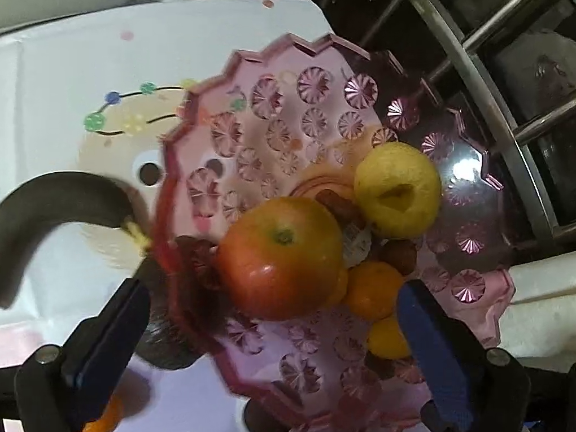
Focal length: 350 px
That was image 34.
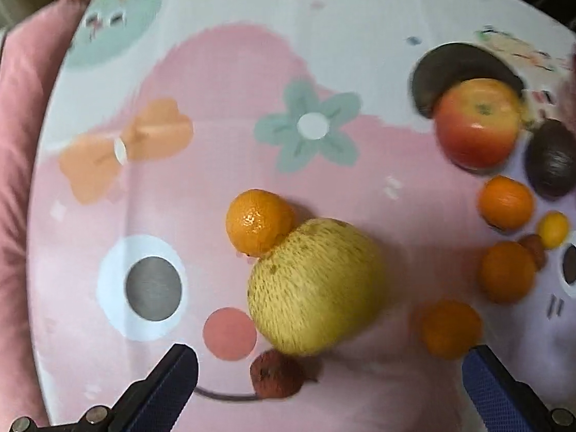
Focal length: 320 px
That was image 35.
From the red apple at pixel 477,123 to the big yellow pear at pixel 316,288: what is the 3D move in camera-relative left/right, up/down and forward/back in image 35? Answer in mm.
102 millimetres to the left; 100 millimetres down; 42 millimetres back
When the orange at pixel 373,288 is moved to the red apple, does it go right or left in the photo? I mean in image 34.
left
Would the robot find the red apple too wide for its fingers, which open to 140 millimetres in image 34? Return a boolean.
false
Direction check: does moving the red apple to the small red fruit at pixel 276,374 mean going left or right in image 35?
left
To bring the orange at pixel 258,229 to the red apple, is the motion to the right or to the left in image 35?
right
